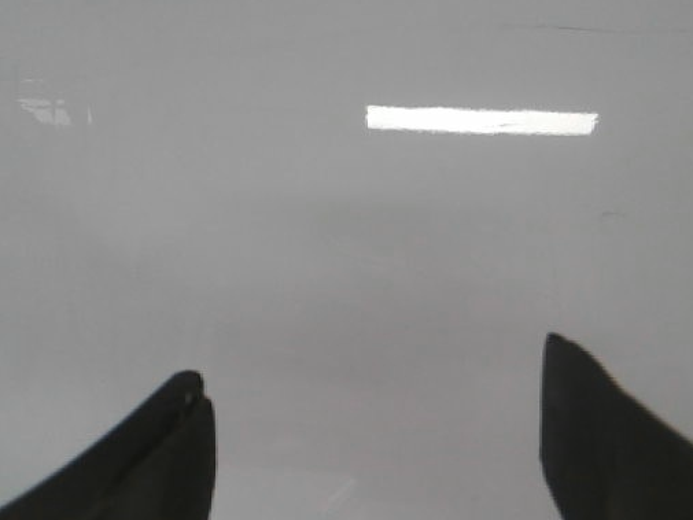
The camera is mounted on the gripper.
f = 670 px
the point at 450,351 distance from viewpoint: 38.6 cm
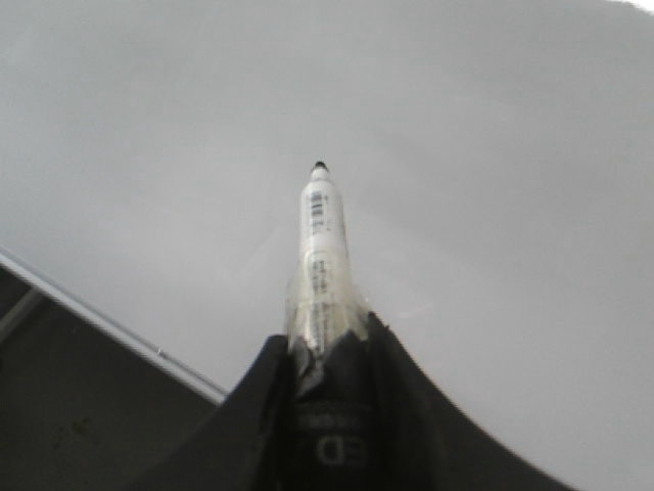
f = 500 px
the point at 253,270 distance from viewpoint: 36.2 cm
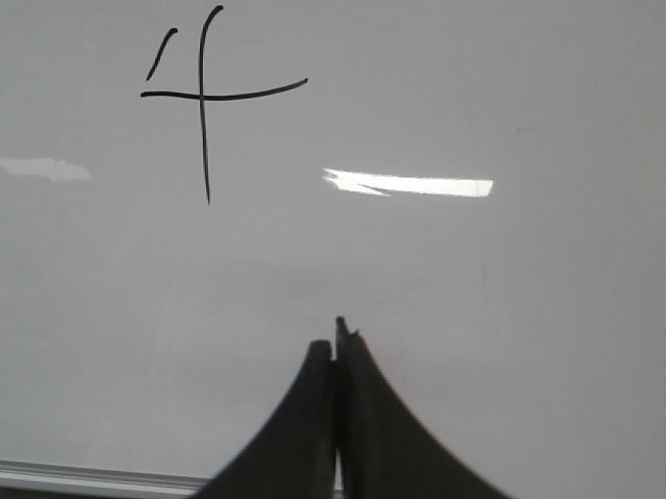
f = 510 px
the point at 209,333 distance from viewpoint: 35.1 cm
